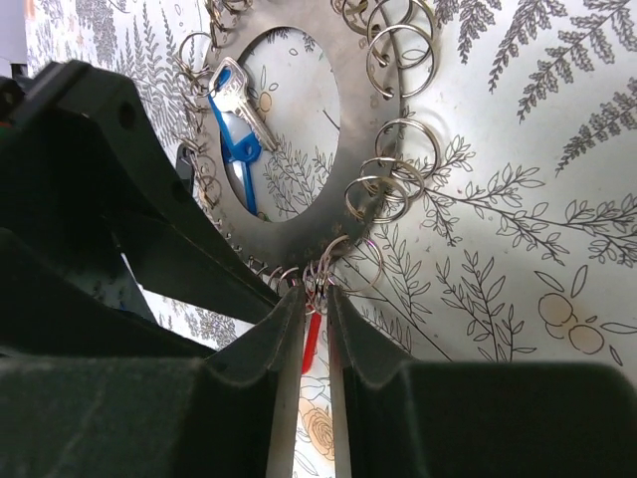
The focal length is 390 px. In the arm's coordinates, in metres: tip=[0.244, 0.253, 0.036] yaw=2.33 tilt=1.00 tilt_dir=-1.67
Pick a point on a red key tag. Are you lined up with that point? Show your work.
Red key tag: at (311, 344)
Where the gripper would land, going straight down: (355, 281)
Error right in the picture ≈ -0.025 m
Error up in the picture ≈ -0.035 m
Picture right, in the arm's axes = (cos(yaw), sin(yaw)) = (cos(2.33), sin(2.33)) = (-0.688, 0.725)
Picture up, in the arm's axes = (-sin(yaw), cos(yaw)) = (-0.725, -0.688)
Move = error right * picture right + error up * picture up = -0.025 * (-0.688, 0.725) + (-0.035) * (-0.725, -0.688) = (0.043, 0.006) m
Goal = tip + move = (0.244, 0.253) + (0.043, 0.006) = (0.287, 0.259) m
Distance to move = sqrt(0.043^2 + 0.006^2) = 0.043 m
Lined up (within 0.02 m)? 0.043 >= 0.02, so no
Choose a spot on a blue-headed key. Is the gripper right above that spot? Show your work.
Blue-headed key: at (234, 140)
Where the gripper would land, going straight down: (355, 281)
Error right in the picture ≈ -0.079 m
Error up in the picture ≈ 0.062 m
Picture right, in the arm's axes = (cos(yaw), sin(yaw)) = (cos(2.33), sin(2.33)) = (-0.688, 0.725)
Picture up, in the arm's axes = (-sin(yaw), cos(yaw)) = (-0.725, -0.688)
Move = error right * picture right + error up * picture up = -0.079 * (-0.688, 0.725) + 0.062 * (-0.725, -0.688) = (0.009, -0.100) m
Goal = tip + move = (0.244, 0.253) + (0.009, -0.100) = (0.253, 0.153) m
Distance to move = sqrt(0.009^2 + (-0.100)^2) = 0.100 m
Lined up (within 0.02 m)? 0.100 >= 0.02, so no
